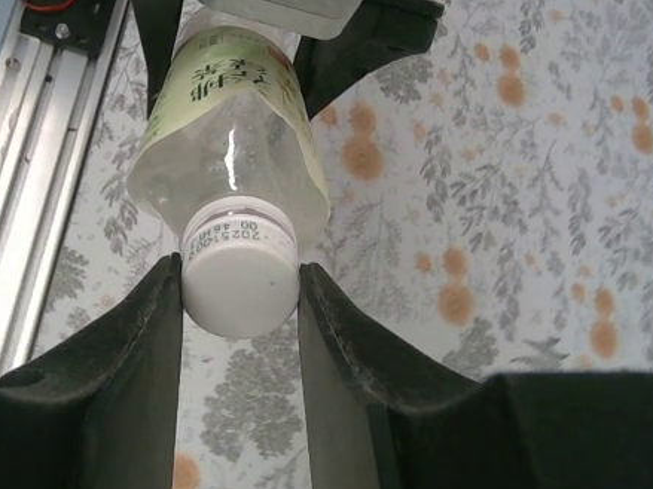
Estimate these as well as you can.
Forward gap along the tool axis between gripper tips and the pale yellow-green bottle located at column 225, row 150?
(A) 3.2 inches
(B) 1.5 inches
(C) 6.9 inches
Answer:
B
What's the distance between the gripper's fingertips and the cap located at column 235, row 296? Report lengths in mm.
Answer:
6 millimetres.
